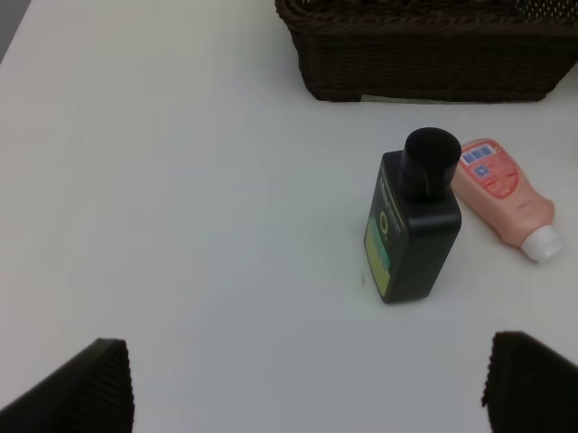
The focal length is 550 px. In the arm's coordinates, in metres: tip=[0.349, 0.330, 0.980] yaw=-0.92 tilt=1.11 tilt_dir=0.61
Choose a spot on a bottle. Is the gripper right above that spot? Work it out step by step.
Bottle: pixel (414, 225)
Where the gripper would land: below the picture
Error right in the picture: about 0.080 m
Error up in the picture: about 0.151 m
Picture right, in the arm's axes = (cos(yaw), sin(yaw)) = (cos(-0.92), sin(-0.92)) = (0.606, -0.796)
Picture up, in the arm's axes = (-sin(yaw), cos(yaw)) = (0.796, 0.606)
Move = error right * picture right + error up * picture up = 0.080 * (0.606, -0.796) + 0.151 * (0.796, 0.606) = (0.169, 0.028) m
Goal = tip + move = (0.349, 0.330) + (0.169, 0.028) = (0.518, 0.358) m
Length of the move = sqrt(0.169^2 + 0.028^2) = 0.171 m
Lined up (within 0.02 m)? 0.171 >= 0.02, so no
